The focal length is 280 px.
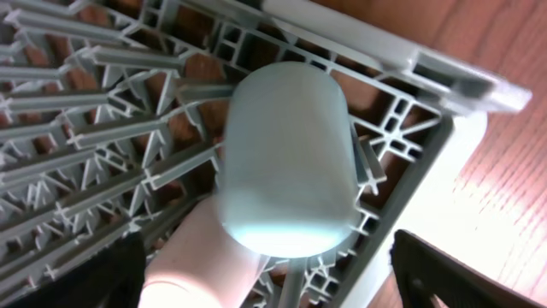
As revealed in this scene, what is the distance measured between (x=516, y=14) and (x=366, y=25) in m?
0.142

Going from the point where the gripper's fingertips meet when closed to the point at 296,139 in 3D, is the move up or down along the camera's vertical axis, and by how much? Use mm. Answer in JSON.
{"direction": "up", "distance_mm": 41}

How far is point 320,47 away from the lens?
191 millimetres

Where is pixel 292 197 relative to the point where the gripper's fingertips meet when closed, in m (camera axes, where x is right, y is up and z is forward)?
(0.009, 0.016, 0.023)

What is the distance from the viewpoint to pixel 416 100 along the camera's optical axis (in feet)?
0.601

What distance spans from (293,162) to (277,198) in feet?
0.058

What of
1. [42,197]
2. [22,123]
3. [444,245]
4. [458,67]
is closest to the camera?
[458,67]

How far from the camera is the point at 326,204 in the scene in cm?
11.9

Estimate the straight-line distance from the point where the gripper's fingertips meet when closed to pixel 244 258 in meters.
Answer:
0.088

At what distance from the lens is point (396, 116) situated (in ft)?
0.622

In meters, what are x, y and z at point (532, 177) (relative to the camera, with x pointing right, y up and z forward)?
(0.184, -0.018, 0.194)

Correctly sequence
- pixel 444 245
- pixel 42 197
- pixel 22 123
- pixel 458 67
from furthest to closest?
pixel 42 197
pixel 22 123
pixel 444 245
pixel 458 67

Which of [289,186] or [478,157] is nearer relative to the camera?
[289,186]

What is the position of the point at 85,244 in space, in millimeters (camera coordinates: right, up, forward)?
(-158, -78, 233)

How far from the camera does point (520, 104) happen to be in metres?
0.103

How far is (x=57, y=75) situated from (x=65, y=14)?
0.174 ft

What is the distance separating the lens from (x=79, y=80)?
24.8 cm

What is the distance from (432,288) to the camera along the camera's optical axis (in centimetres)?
8.1

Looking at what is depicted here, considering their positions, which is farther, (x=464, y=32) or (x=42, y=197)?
(x=42, y=197)

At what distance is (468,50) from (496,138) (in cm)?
6.5

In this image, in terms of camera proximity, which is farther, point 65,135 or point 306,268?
point 65,135

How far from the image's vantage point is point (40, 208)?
27.4 cm

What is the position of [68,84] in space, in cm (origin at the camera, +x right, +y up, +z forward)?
(-18.3, 6.2, 24.9)

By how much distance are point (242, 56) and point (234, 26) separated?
2.2cm

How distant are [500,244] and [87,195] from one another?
30.8cm

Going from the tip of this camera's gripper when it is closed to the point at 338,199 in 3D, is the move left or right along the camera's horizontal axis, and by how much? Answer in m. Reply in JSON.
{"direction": "right", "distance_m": 0.029}

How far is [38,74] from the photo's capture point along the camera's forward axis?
232 mm
